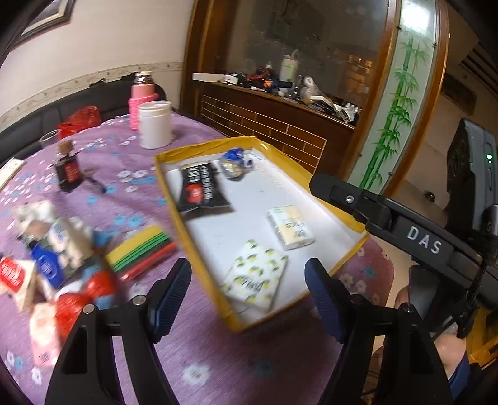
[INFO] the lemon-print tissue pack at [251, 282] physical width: 52 mm
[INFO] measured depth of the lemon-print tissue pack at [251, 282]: 182 mm
